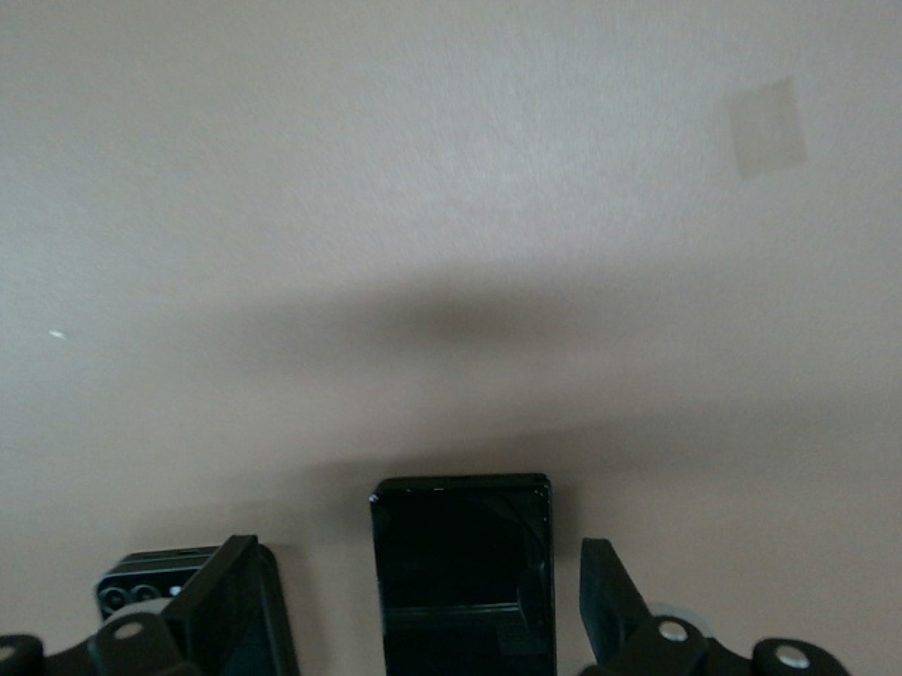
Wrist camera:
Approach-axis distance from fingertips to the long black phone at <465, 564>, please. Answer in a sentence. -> In the gripper's forward direction, the gap from the tips to the long black phone at <465, 564> measures 45mm.
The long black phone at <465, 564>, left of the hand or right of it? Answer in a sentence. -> To reach the long black phone at <465, 564>, the hand has to go right.
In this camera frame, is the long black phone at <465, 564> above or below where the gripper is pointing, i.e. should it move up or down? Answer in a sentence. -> In this camera frame, the fingers aim at the long black phone at <465, 564> once they move down.
